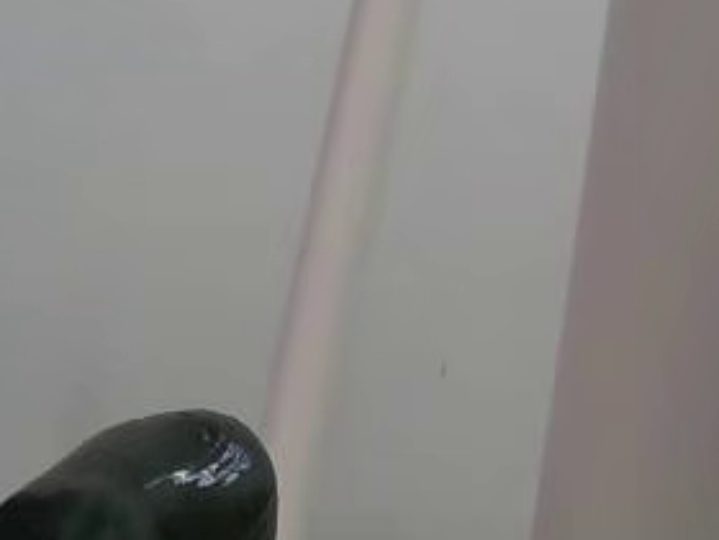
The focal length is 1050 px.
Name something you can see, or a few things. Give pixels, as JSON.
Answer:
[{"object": "thin white leg", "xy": [332, 276]}]

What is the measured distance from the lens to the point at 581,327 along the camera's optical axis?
0.08 m

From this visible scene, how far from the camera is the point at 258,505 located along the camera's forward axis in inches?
3.46

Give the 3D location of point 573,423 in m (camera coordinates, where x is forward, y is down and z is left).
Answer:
(0.077, 0.012, -0.016)

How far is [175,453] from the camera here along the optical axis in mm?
84

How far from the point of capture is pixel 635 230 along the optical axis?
7.1 cm

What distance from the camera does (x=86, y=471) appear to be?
7.8cm

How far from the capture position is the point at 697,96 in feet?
0.22

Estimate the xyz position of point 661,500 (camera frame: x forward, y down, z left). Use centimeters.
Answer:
(7.1, 1.6, -2.1)

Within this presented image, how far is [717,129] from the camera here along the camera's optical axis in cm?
6.6

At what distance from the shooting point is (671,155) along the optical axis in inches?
2.72
